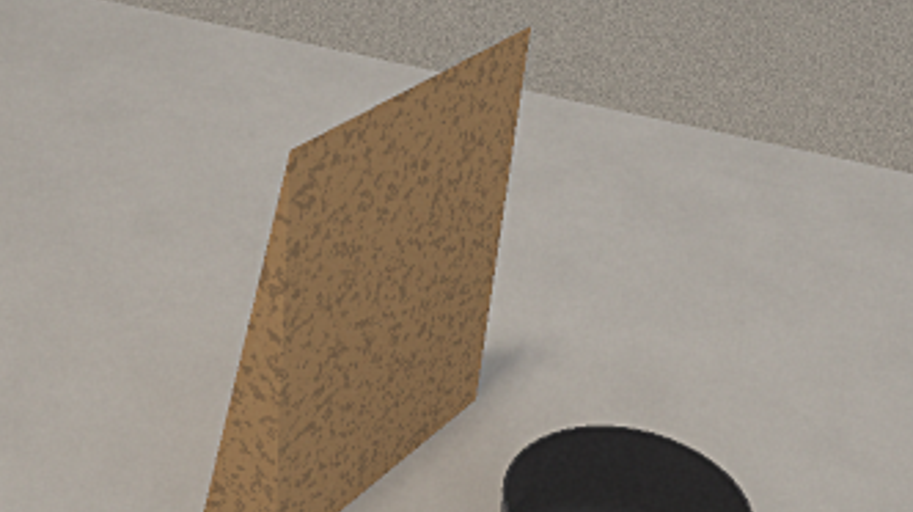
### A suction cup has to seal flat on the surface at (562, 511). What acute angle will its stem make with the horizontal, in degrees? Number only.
90

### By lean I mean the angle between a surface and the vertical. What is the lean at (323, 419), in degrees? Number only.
0

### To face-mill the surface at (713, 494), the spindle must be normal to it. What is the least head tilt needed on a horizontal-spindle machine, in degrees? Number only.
4

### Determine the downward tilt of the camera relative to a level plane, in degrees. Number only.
31

